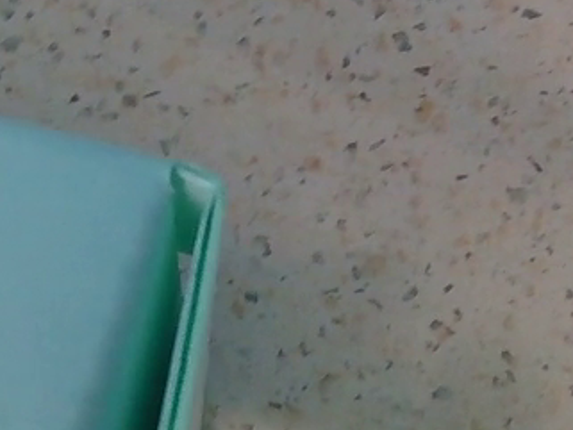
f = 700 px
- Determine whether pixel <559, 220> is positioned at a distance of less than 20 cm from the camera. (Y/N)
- Y
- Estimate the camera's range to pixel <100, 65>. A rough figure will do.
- Roughly 15 cm from the viewpoint.
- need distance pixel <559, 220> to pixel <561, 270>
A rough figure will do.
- That's roughly 1 cm.
